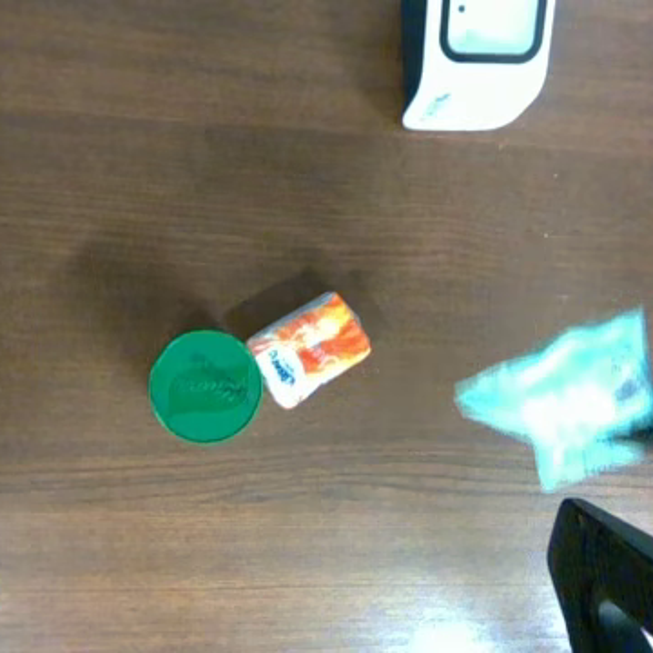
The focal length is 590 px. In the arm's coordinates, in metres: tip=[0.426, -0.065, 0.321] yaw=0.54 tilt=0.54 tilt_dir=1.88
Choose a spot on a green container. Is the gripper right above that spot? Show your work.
Green container: pixel (204, 374)
Where the gripper would land: (203, 413)
Error right in the picture ≈ -0.001 m
Error up in the picture ≈ 0.022 m
Picture right, in the arm's axes = (cos(yaw), sin(yaw)) = (cos(0.54), sin(0.54)) = (0.858, 0.514)
Picture up, in the arm's axes = (-sin(yaw), cos(yaw)) = (-0.514, 0.858)
Move = error right × picture right + error up × picture up = -0.001 × (0.858, 0.514) + 0.022 × (-0.514, 0.858) = (-0.012, 0.018) m
Target = tip + move = (0.426, -0.065) + (-0.012, 0.018) = (0.414, -0.047) m
Distance to move = √((-0.012)² + 0.018²) = 0.022 m
Lined up (within 0.02 m)? 0.022 ≥ 0.02, so no
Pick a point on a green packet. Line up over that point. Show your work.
Green packet: pixel (566, 398)
Where the gripper would land: (203, 413)
Error right in the picture ≈ 0.160 m
Error up in the picture ≈ 0.015 m
Picture right, in the arm's axes = (cos(yaw), sin(yaw)) = (cos(0.54), sin(0.54)) = (0.858, 0.514)
Picture up, in the arm's axes = (-sin(yaw), cos(yaw)) = (-0.514, 0.858)
Move = error right × picture right + error up × picture up = 0.160 × (0.858, 0.514) + 0.015 × (-0.514, 0.858) = (0.130, 0.095) m
Target = tip + move = (0.426, -0.065) + (0.130, 0.095) = (0.556, 0.030) m
Distance to move = √(0.130² + 0.095²) = 0.161 m
Lined up before the move (within 0.02 m)? 0.161 ≥ 0.02, so no
